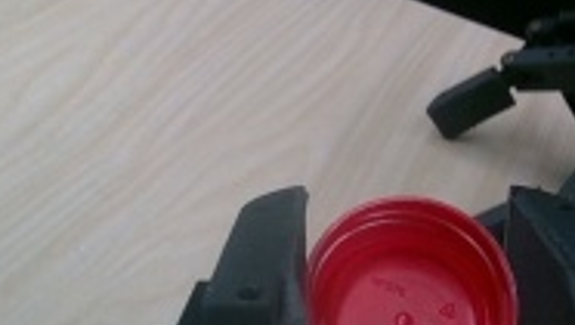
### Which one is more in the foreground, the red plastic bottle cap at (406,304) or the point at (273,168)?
the red plastic bottle cap at (406,304)

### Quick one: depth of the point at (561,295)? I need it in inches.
It's about 3.0 inches away.

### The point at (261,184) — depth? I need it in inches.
That's 11.7 inches.

